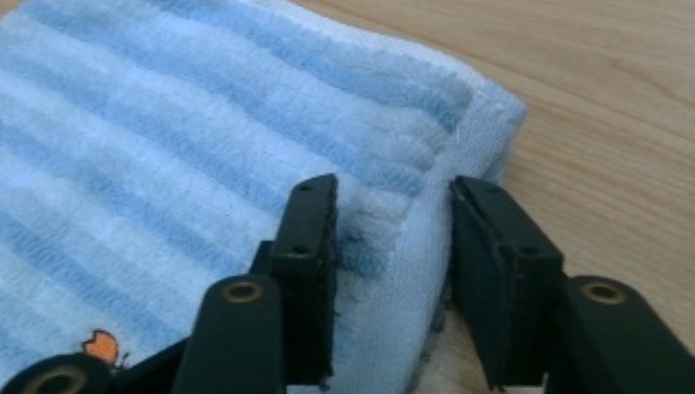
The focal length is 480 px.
The depth at the towel @ 112,121 is 119 mm.
The point at 101,314 sits 98 mm from the camera.
The camera is separated from the point at 687,128 by 120 mm.
The point at 175,250 sits 103 mm from the camera.
The z-distance from the camera to the point at 75,141 is 116 mm.
How much farther the point at 549,169 is than the point at 455,311 from the camera: 23 mm.
